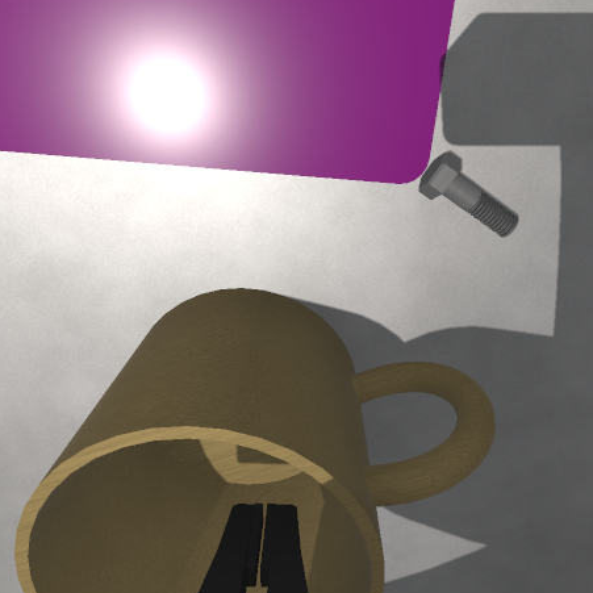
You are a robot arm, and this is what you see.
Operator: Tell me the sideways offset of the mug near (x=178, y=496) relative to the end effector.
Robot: left 3.7 cm
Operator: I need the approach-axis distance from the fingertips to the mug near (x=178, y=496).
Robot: ~4.7 cm
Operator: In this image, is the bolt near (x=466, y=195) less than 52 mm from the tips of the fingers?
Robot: nope
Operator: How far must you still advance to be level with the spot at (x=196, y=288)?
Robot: ~6.5 cm
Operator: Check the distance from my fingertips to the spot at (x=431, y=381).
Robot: ~6.2 cm
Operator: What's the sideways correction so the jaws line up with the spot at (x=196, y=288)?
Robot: left 2.8 cm
